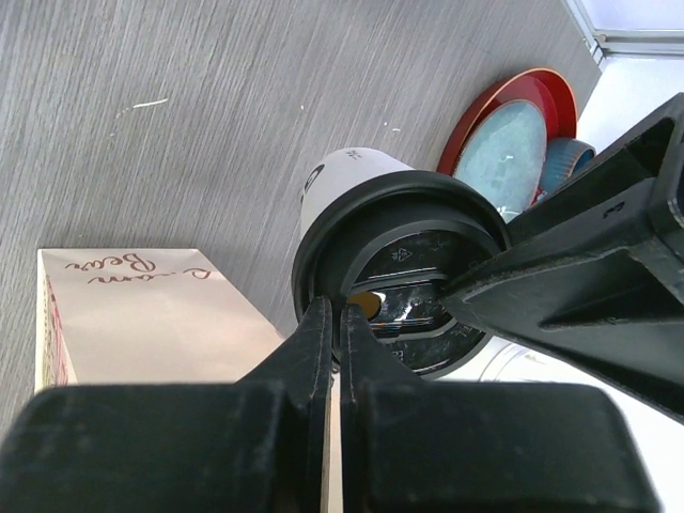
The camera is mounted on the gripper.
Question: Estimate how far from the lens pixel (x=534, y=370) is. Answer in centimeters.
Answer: ~51.9 centimeters

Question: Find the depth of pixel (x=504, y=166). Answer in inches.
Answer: ~22.2 inches

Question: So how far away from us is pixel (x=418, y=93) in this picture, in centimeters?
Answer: ~44.1 centimeters

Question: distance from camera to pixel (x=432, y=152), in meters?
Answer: ~0.490 meters

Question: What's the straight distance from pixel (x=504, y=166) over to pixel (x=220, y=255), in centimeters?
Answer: ~39.7 centimeters

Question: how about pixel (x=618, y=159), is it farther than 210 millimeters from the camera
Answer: No

